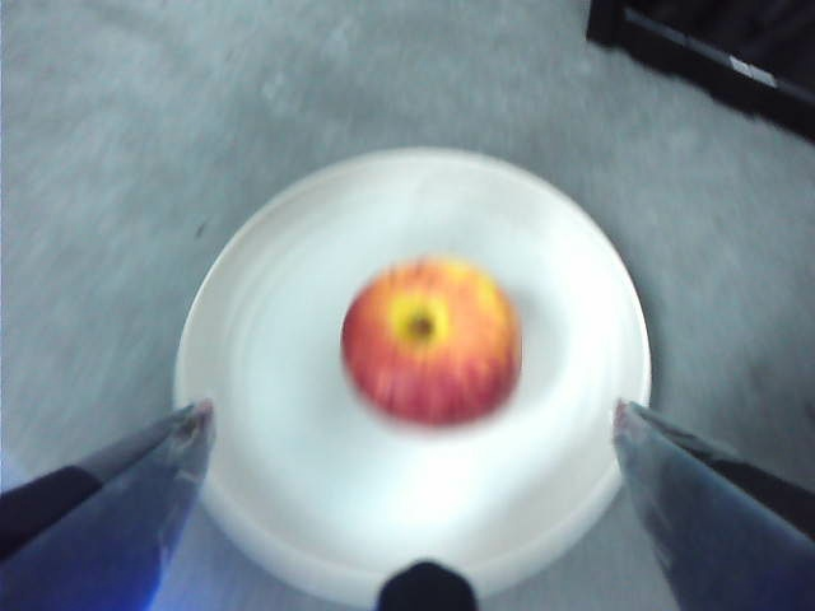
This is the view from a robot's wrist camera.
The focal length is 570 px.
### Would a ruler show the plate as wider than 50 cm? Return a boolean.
false

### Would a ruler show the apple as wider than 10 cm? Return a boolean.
false

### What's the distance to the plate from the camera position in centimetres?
8.7 cm

